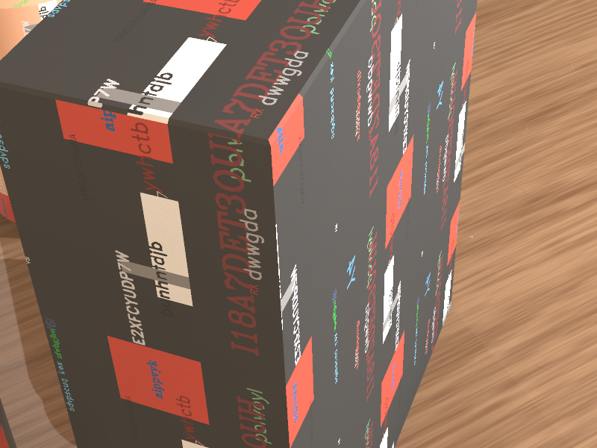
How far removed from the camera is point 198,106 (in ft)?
0.69

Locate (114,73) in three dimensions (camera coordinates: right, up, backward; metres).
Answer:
(-0.036, 0.030, -0.219)

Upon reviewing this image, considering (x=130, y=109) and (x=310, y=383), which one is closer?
(x=130, y=109)

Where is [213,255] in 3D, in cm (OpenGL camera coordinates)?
(-1.7, -0.6, -22.6)

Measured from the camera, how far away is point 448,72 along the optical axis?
13.34 inches

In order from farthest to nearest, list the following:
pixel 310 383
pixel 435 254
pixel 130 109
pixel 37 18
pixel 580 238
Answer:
pixel 580 238
pixel 37 18
pixel 435 254
pixel 310 383
pixel 130 109

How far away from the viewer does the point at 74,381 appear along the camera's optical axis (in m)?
0.28

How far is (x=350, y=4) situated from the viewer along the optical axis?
235 millimetres

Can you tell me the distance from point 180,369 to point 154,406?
2.0 cm

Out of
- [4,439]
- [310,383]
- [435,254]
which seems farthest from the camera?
[435,254]

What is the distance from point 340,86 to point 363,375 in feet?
0.38

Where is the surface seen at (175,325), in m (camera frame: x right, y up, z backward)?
(-0.027, -0.023, -0.247)

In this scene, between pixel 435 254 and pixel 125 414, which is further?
pixel 435 254

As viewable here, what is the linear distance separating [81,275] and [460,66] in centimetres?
16.1

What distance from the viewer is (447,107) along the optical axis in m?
0.35

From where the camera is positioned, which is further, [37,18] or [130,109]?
[37,18]

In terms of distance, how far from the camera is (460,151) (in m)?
0.39

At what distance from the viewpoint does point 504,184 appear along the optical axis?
50.9 cm

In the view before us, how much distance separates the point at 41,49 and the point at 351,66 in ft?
0.21

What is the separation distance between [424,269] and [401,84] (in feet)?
0.35

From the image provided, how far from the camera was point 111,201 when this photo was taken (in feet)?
0.75

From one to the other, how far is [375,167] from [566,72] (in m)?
0.32

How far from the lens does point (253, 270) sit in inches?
8.85
